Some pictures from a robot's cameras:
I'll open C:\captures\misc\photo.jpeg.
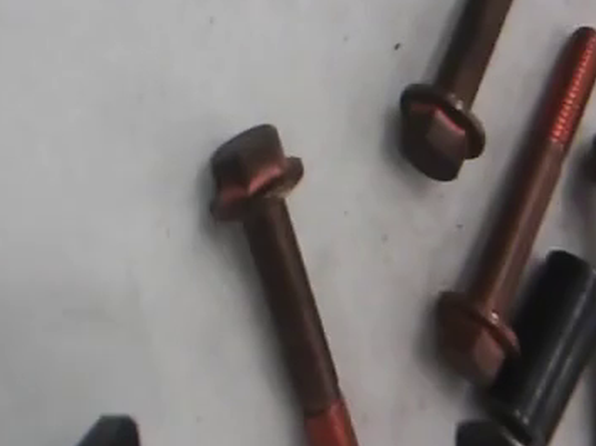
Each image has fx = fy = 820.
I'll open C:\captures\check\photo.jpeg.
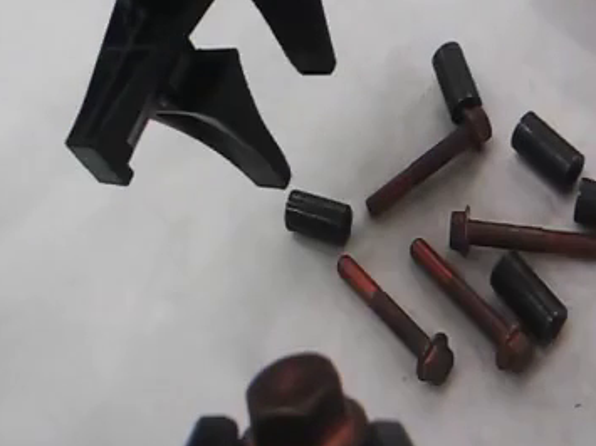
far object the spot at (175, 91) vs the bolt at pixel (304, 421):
The spot at (175, 91).
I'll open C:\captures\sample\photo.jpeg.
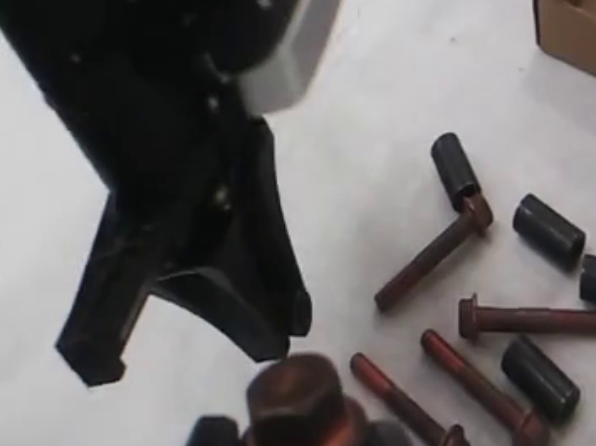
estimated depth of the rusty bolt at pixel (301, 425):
106 mm.
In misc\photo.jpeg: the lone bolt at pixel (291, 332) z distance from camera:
155 mm.
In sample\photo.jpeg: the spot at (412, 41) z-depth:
527 mm.
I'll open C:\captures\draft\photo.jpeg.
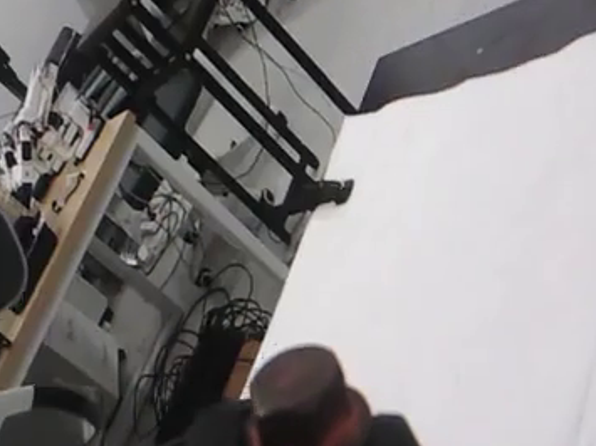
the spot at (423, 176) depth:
696 mm.
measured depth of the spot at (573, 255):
515 mm.
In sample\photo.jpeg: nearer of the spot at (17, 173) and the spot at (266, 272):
The spot at (266, 272).
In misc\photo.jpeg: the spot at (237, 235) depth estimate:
162 mm.
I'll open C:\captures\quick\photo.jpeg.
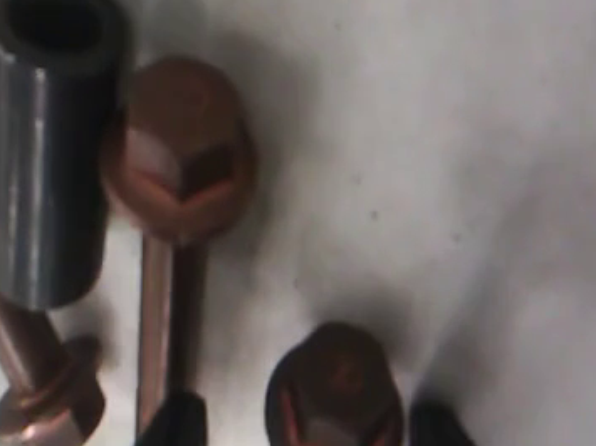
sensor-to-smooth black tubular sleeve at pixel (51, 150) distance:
98 mm.
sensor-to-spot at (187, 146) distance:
90 mm.
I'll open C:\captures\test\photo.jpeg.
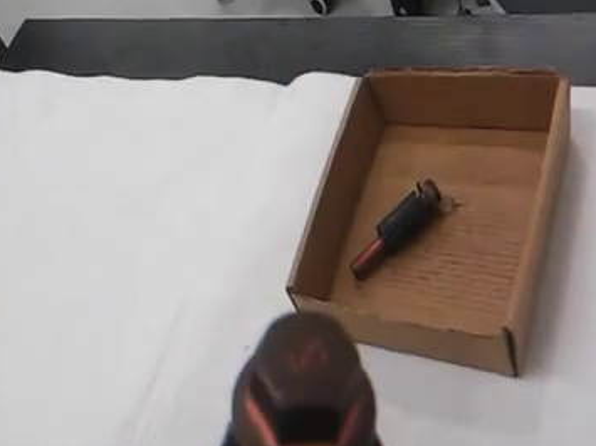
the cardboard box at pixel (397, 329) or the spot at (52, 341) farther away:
The spot at (52, 341).
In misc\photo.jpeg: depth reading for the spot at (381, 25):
170 mm.
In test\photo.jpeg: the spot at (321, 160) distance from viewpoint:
618 mm.
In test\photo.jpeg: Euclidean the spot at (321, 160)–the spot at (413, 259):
124 mm.
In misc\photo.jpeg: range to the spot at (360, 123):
170 mm.
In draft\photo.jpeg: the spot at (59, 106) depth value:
2054 mm.
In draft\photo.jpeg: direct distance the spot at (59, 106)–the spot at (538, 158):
1655 mm.
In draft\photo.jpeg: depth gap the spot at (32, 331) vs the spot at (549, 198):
960 mm.
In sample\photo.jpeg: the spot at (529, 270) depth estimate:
414 mm.
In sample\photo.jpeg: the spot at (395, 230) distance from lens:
452 mm.
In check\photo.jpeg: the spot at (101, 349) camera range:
419 mm.
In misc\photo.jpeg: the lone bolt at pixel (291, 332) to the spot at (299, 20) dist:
60 mm.
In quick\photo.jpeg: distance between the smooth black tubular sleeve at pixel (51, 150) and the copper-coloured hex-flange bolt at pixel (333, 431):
48 mm.
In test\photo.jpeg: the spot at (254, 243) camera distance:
594 mm.
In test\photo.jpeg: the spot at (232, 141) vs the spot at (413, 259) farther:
The spot at (232, 141).
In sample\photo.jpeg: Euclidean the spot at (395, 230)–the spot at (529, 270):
75 mm.
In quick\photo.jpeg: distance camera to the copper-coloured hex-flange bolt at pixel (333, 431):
104 mm.
